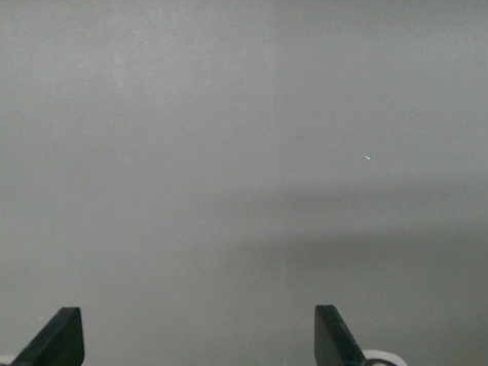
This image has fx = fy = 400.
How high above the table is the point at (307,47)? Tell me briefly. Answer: Measured up from the table, the point at (307,47) is at 0.0 inches.
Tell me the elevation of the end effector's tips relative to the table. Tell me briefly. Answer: The fingertips are 16.1 inches off the table.
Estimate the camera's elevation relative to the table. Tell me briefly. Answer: The lens's height over the table is 22.0 inches.
